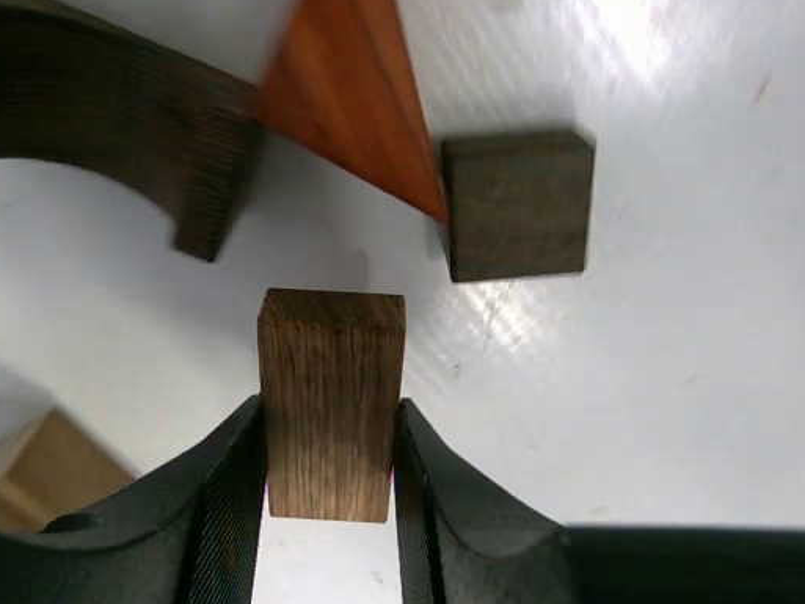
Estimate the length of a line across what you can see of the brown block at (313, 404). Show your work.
Physical size ≈ 2.8 cm
Edges: (262, 402), (394, 409)
Apparent size = √((394 − 262)² + (409 − 402)²) = 132 px
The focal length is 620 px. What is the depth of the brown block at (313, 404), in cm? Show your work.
Depth = focal length × physical size / apparent size = 620 × 2.8 / 132 = 13.2 cm
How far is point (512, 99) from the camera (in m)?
0.140
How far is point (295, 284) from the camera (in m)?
0.166
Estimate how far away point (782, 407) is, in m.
0.181
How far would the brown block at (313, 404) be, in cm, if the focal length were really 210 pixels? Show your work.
Depth = focal length × physical size / apparent size = 210 × 2.8 / 132 = 4.5 cm
